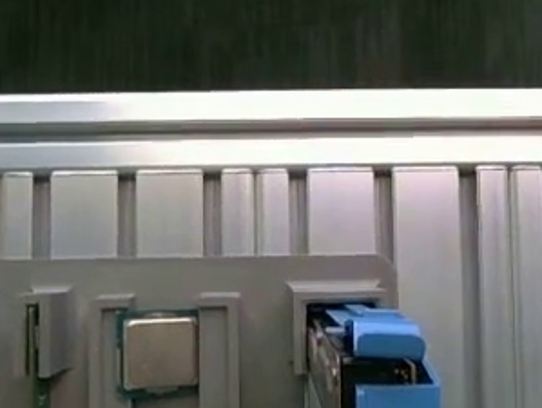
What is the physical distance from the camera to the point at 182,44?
115.7cm

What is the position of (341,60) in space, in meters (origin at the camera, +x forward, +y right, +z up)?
(1.151, 0.114, 0.229)

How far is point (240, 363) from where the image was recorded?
0.32 metres

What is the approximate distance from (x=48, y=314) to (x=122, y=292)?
0.04 meters

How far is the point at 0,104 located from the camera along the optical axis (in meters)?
0.34

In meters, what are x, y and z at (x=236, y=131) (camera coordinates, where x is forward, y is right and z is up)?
(0.337, -0.016, 0.034)

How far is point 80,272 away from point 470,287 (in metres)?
0.18

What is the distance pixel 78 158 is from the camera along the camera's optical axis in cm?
33.5

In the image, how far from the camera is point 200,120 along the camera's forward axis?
33.5cm

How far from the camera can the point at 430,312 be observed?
1.071 ft

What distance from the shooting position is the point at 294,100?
33.5 centimetres

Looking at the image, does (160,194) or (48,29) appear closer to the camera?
(160,194)

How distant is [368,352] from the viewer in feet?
0.56

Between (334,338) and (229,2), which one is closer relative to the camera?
(334,338)

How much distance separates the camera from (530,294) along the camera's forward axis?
32.6 centimetres

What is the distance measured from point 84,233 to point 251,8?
89.5 cm

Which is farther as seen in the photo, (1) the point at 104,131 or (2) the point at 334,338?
(1) the point at 104,131

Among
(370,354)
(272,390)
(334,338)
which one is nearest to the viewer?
(370,354)

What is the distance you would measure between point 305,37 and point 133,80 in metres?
0.28

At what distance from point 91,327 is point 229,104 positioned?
0.12m

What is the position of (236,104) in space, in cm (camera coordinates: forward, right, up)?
(33.5, -1.6, 4.6)

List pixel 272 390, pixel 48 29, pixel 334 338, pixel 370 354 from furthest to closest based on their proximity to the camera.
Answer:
pixel 48 29, pixel 272 390, pixel 334 338, pixel 370 354

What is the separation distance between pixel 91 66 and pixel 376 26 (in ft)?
1.51
